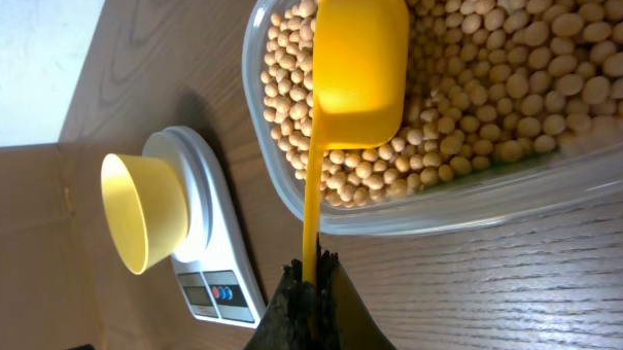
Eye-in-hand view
Q1. Find the distance between point (x=292, y=112) and the camera. Use meters.
A1. 0.157 meters

Q2. Would you say point (x=525, y=198) or point (x=31, y=120) is farther from the camera?
A2. point (x=31, y=120)

Q3. Which object has the greater depth, point (x=279, y=342) or point (x=1, y=286)?
A3. point (x=1, y=286)

Q4. Camera distance of point (x=60, y=293) (meters)?
A4. 0.877 meters

Q5. Between point (x=18, y=329) and point (x=31, y=120), how far is it (meters)?
A5. 0.518 meters

Q6. Estimate the true distance between point (x=292, y=112) and point (x=1, y=286). Use meters.
A6. 1.047 meters

Q7. Camera-to-point (x=18, y=329) range (meters)?
A7. 0.808 meters

